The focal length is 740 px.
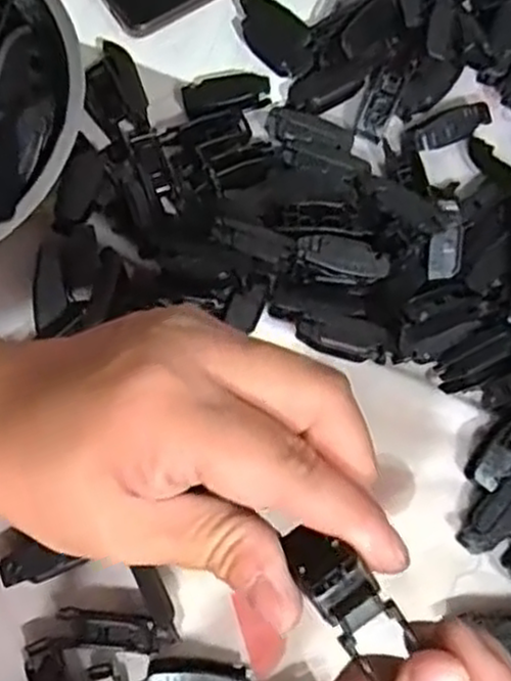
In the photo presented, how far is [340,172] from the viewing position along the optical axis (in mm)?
406

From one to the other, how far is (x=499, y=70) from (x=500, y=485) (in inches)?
9.32

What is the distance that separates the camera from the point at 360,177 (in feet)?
1.33

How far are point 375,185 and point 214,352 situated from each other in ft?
0.78

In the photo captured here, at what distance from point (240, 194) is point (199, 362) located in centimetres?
22.8

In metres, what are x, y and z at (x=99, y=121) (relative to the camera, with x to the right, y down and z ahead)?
(-0.085, -0.119, 0.403)

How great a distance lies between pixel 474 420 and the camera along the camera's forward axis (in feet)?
1.29

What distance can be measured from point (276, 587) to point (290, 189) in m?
0.26

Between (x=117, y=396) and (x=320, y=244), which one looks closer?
(x=117, y=396)

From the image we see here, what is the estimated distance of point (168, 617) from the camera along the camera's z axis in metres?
0.35

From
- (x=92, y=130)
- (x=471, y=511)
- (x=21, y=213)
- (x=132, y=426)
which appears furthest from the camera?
(x=92, y=130)

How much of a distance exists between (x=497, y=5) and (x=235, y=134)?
0.18 meters

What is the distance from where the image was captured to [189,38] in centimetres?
43.2

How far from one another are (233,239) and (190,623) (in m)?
0.19

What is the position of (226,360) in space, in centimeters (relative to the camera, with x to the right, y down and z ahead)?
(-0.8, 0.5, 18.9)

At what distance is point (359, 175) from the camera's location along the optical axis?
406mm

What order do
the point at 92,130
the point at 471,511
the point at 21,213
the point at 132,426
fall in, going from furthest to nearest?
the point at 92,130 → the point at 471,511 → the point at 21,213 → the point at 132,426

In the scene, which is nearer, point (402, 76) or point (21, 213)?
point (21, 213)

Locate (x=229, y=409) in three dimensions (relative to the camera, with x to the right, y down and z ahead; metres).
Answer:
(-0.006, 0.017, 0.180)

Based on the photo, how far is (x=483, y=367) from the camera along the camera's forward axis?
37.1 cm

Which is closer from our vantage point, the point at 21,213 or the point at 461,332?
the point at 21,213

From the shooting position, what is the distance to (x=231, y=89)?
16.19 inches

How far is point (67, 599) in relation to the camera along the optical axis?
13.72 inches
